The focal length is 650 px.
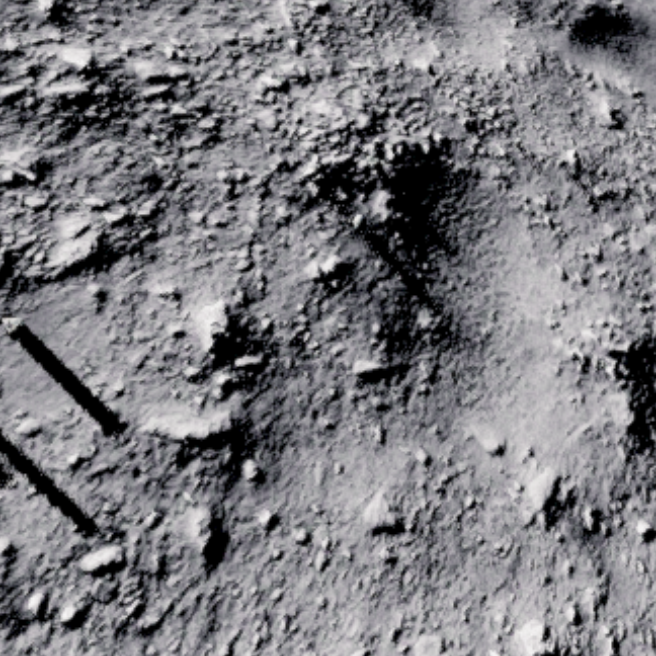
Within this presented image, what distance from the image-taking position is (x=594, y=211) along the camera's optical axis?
2.45 m

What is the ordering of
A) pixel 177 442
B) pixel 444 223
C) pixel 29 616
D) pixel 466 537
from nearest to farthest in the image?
1. pixel 29 616
2. pixel 177 442
3. pixel 466 537
4. pixel 444 223

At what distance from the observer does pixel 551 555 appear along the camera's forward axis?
5.29ft

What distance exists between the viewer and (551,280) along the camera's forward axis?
2140mm

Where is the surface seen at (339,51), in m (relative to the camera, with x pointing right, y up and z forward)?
(0.05, 1.01, 2.33)

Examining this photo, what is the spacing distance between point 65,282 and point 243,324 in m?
0.40

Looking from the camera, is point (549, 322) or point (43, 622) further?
point (549, 322)

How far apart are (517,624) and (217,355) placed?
933 millimetres

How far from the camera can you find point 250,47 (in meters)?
2.14

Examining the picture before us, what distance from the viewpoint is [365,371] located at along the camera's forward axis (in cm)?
168

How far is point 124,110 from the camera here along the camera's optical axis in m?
1.82

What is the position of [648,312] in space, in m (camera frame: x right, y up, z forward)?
(1.18, 0.06, 2.26)

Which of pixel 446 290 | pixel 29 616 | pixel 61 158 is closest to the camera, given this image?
pixel 29 616

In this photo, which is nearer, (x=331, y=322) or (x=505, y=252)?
(x=331, y=322)

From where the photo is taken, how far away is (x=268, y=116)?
201 centimetres

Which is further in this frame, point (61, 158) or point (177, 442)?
point (61, 158)

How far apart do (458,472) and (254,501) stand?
531 mm

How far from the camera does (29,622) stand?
1.19 m

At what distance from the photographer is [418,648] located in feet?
4.56

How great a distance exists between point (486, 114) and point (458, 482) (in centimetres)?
155

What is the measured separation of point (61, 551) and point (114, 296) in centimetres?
55

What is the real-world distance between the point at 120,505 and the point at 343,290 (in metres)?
0.78

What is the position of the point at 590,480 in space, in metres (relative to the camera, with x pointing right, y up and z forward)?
(0.74, -0.43, 1.77)
